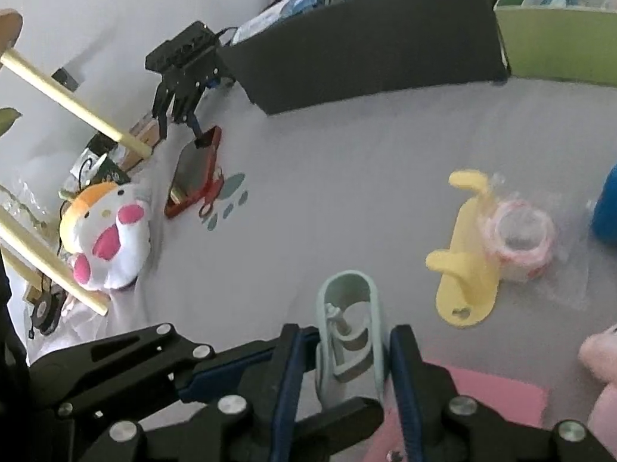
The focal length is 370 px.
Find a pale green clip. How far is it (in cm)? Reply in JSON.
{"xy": [349, 338], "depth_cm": 11.6}
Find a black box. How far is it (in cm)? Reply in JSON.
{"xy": [376, 28], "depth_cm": 29.3}
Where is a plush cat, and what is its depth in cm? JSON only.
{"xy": [108, 237], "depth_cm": 37.4}
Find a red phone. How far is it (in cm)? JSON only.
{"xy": [194, 171], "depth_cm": 45.8}
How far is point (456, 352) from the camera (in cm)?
18.4
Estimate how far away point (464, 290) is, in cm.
18.4
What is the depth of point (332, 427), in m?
0.090
